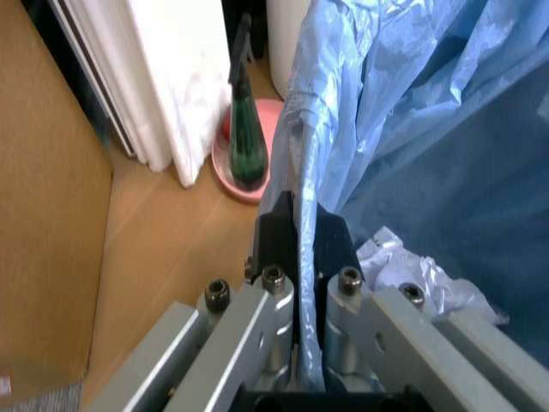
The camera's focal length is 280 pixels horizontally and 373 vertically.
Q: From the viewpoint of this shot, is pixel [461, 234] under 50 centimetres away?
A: Yes.
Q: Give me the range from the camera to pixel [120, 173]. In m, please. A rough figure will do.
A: 0.66 metres.
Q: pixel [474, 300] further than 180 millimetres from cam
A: Yes.
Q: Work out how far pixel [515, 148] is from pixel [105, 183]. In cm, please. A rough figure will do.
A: 68 centimetres.
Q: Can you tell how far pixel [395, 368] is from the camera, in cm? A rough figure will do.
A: 7 centimetres.
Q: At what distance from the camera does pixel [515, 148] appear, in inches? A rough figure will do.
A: 8 inches.
